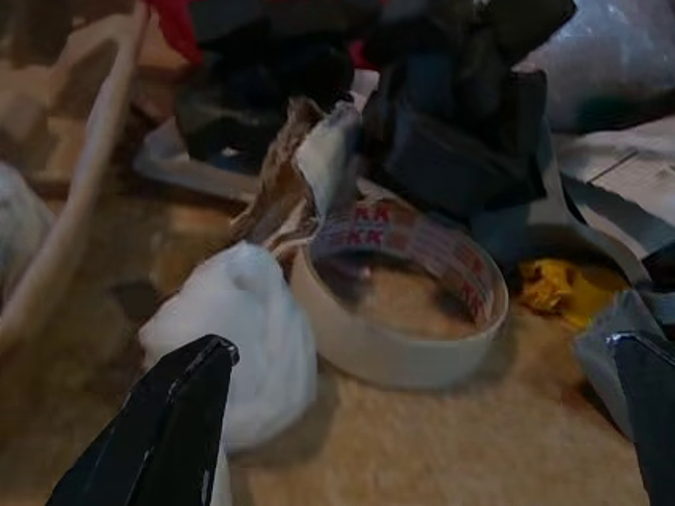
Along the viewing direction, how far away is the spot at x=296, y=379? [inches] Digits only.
7.1

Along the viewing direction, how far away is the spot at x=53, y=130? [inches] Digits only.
11.5

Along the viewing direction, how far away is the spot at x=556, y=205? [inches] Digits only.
10.8

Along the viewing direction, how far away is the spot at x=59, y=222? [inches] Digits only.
7.3

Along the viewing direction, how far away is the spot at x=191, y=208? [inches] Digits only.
11.0

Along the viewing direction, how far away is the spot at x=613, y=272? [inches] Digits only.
10.9

